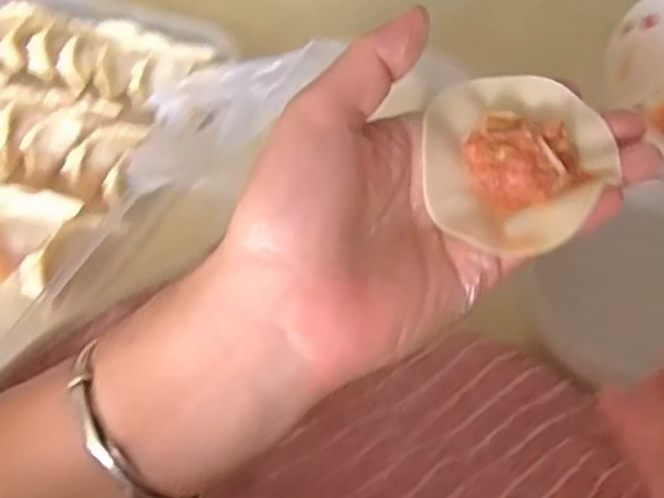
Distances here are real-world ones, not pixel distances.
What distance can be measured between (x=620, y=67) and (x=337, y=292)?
0.843 feet

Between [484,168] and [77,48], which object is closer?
[484,168]

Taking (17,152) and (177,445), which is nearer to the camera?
(177,445)

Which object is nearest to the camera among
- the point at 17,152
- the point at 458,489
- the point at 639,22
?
the point at 458,489

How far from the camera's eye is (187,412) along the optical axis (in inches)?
8.86

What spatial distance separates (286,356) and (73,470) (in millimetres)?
73

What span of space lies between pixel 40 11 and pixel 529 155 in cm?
41.7

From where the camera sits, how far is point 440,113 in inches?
10.12

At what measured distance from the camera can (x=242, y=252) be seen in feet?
0.703

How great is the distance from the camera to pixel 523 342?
332mm

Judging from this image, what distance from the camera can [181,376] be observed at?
0.222m

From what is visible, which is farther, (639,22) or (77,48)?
(77,48)

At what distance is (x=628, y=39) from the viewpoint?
1.203 ft

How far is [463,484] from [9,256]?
0.887ft

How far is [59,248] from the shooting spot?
398mm

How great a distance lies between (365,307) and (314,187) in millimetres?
40

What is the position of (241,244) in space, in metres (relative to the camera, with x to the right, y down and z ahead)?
(-0.025, -0.002, 0.214)

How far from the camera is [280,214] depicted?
0.698 ft

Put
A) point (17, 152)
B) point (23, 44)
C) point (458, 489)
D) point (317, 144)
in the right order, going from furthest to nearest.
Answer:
point (23, 44) > point (17, 152) > point (458, 489) > point (317, 144)

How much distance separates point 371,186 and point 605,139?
0.305 feet

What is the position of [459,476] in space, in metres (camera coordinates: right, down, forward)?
(0.058, 0.099, 0.313)

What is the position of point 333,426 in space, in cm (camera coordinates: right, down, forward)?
(0.3, 8.1, 33.8)

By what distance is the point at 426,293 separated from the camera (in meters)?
0.231
